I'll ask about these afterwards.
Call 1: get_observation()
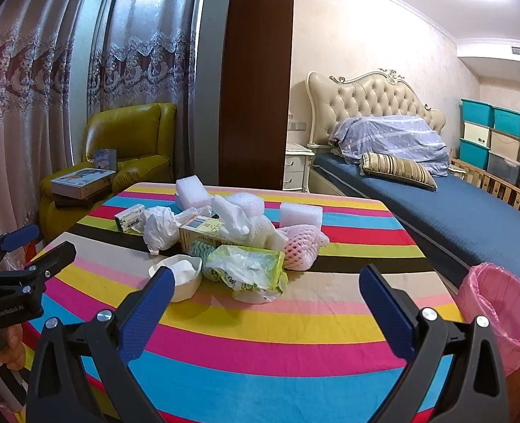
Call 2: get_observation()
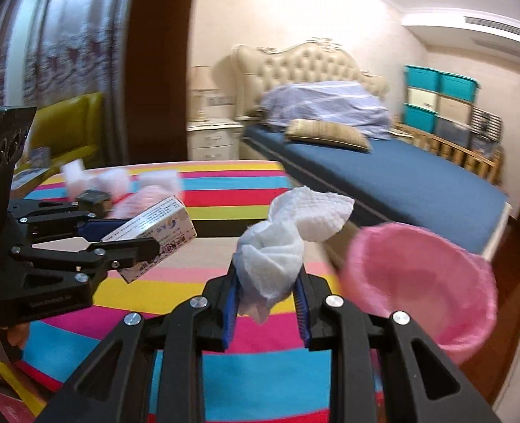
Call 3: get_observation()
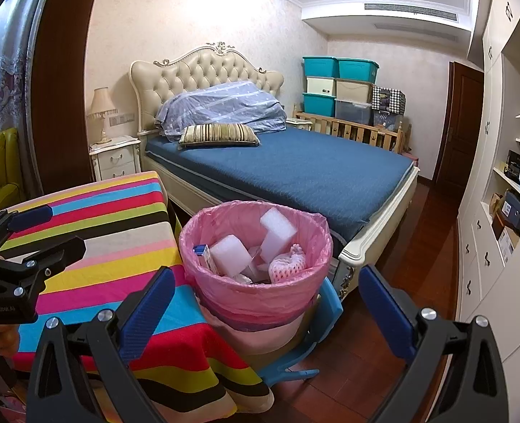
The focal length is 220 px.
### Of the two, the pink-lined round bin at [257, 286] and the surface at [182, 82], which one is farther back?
The surface at [182, 82]

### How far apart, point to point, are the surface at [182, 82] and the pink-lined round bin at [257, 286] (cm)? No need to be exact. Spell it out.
Two hundred twenty-seven centimetres

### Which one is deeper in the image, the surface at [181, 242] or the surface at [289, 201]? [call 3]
The surface at [289, 201]

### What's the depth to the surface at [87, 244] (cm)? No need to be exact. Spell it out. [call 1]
Thirty-six centimetres

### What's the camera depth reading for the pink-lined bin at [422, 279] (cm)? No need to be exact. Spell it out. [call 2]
Thirty-one centimetres

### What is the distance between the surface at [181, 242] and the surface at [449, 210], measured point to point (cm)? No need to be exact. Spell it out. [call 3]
Three hundred thirteen centimetres

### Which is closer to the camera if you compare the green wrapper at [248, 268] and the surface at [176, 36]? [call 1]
The green wrapper at [248, 268]

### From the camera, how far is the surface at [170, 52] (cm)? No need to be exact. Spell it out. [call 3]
One hundred seventy centimetres

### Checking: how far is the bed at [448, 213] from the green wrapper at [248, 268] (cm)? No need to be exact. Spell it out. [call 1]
One hundred thirteen centimetres

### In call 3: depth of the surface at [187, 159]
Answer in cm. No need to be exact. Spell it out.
One hundred thirty-one centimetres

